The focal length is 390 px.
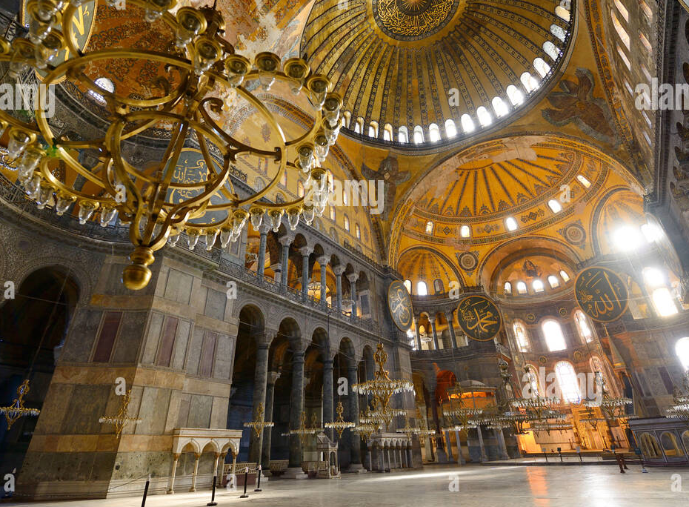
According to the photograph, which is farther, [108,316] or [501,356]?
[501,356]

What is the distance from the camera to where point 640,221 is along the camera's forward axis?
1850 centimetres

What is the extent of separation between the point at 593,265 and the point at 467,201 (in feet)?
23.2

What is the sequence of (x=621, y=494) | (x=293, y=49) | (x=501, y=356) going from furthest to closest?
(x=501, y=356), (x=293, y=49), (x=621, y=494)

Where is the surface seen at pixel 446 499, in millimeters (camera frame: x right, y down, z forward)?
(1161, 2787, 4637)

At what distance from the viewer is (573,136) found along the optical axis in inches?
628

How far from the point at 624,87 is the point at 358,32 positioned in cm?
1063

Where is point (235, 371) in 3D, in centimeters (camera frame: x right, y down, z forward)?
(-429, 457, 1561)

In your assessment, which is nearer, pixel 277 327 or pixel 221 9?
pixel 221 9

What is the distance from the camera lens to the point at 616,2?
961cm

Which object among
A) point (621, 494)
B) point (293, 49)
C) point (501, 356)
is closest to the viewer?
point (621, 494)

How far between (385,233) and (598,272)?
9.32 meters

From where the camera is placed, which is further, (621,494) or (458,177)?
(458,177)

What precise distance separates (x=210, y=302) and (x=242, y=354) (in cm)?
587

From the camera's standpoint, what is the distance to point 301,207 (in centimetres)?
434

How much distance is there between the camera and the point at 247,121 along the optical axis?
13.0 metres

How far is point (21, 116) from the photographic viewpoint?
317 inches

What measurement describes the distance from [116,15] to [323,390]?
12.6 m

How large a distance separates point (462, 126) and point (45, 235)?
17447mm

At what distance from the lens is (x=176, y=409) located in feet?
28.4

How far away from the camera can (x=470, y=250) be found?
22440mm

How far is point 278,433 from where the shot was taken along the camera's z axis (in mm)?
16314

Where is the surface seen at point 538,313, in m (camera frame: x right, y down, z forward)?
(11.29, 3.42, 22.90)
